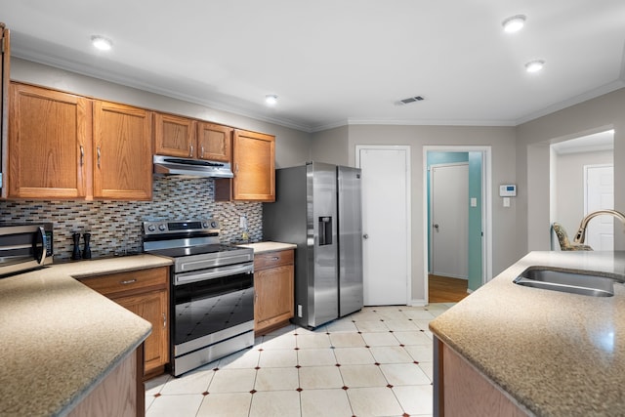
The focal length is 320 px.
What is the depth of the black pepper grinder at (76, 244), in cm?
246.1
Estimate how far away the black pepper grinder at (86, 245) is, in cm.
248.4
